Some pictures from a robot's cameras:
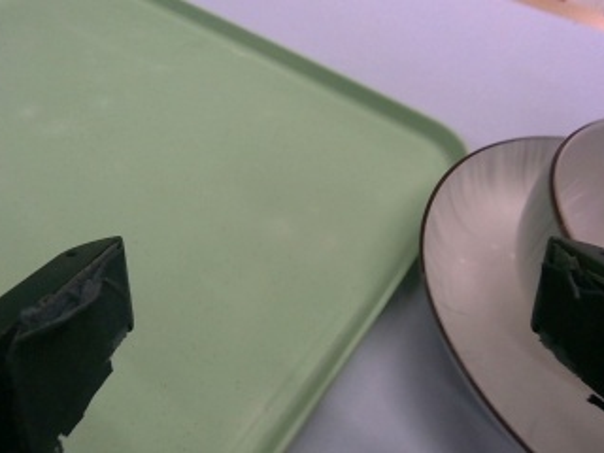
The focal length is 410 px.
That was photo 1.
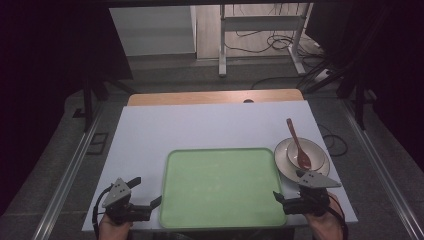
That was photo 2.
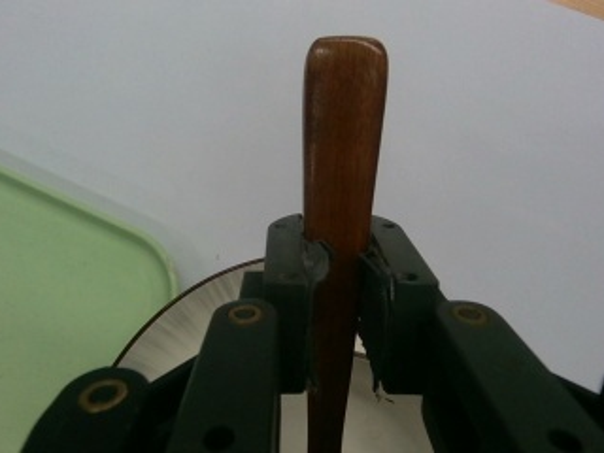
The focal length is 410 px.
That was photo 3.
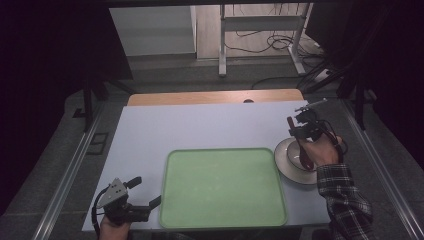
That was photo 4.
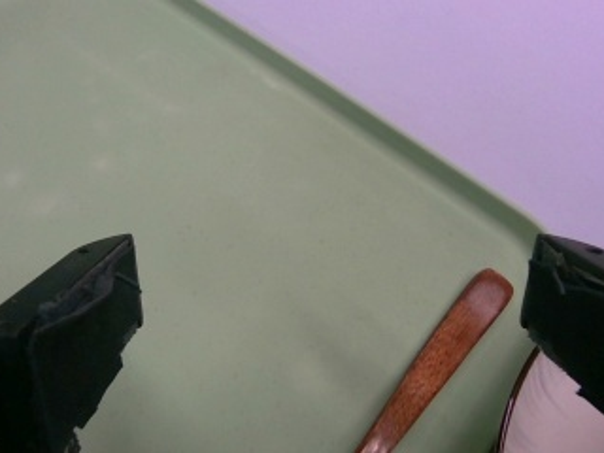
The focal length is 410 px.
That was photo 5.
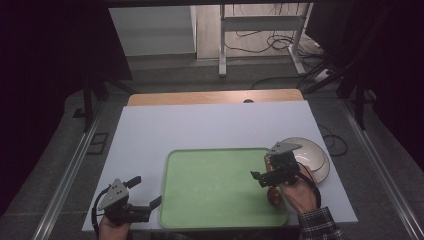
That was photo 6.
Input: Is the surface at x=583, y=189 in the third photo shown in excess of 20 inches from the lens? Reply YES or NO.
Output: NO
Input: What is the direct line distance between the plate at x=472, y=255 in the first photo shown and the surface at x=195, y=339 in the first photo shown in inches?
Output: 5.1
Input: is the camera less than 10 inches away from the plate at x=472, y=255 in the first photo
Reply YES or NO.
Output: YES
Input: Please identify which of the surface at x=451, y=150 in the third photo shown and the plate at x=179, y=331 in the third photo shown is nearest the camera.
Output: plate at x=179, y=331 in the third photo shown
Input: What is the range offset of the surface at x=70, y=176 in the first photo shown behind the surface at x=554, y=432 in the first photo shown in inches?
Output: 2.7
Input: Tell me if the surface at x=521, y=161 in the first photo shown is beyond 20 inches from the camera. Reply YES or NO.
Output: NO
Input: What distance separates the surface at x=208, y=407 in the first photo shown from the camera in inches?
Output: 5.8
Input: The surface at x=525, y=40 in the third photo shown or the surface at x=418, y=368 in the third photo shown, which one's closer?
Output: surface at x=418, y=368 in the third photo shown
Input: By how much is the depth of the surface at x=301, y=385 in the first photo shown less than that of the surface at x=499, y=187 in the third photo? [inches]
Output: 2.7
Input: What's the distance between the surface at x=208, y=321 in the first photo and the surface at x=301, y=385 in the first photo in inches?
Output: 1.8
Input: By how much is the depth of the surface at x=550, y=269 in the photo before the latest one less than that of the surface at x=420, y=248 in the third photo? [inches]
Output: 5.0
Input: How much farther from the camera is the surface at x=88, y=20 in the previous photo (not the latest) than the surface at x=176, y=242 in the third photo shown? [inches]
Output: 1.9
